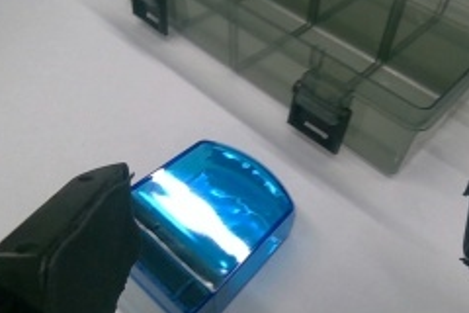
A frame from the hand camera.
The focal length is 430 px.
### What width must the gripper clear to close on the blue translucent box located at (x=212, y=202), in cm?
5.8 cm

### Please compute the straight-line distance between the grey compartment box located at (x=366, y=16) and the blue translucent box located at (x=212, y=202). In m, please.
0.134 m

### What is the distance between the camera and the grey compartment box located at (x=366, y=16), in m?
0.219 m

